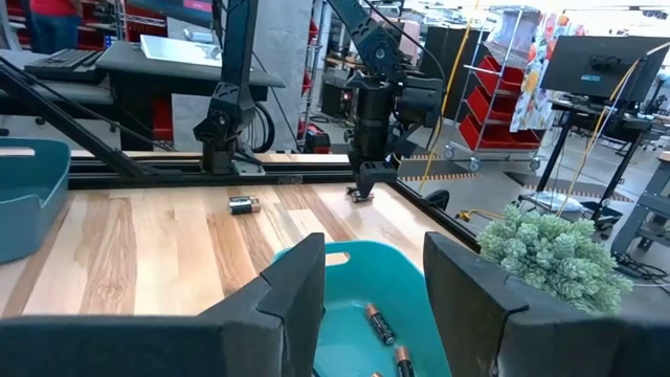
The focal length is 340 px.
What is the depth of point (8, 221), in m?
0.34
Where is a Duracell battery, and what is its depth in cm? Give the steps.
Position in the image: (378, 323)
Edges: (367, 305), (392, 343)
Apparent span = √((392 - 367)² + (343 - 305)²) = 45 px
True span ≈ 4.9 cm
Distance = focal length · true span / apparent span = 340 · 4.9 / 45 = 37.0 cm
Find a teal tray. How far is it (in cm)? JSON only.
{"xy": [34, 182], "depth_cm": 49.1}
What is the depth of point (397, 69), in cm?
51.8
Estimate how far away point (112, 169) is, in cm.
57.0
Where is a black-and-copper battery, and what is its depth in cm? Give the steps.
Position in the image: (245, 204)
Edges: (229, 206), (258, 203)
Apparent span = √((258 - 229)² + (206 - 203)²) = 29 px
True span ≈ 4.7 cm
Distance = focal length · true span / apparent span = 340 · 4.7 / 29 = 55.1 cm
